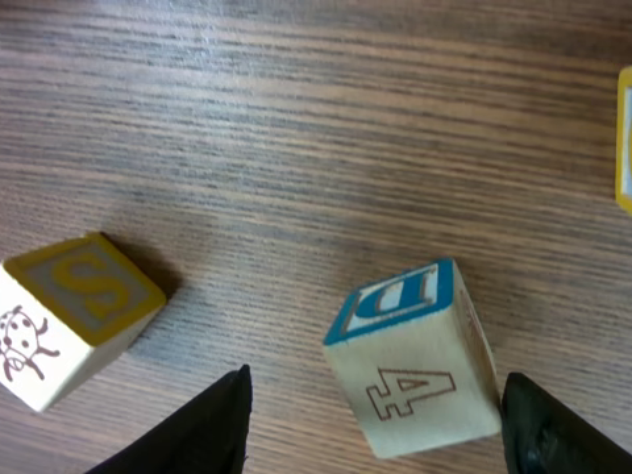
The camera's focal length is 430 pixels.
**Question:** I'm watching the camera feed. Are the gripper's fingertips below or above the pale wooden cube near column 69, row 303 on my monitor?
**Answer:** Below.

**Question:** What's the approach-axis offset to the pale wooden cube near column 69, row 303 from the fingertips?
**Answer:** 0.7 inches.

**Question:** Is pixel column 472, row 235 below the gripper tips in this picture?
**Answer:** No.

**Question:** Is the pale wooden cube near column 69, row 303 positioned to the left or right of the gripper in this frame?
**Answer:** Left.

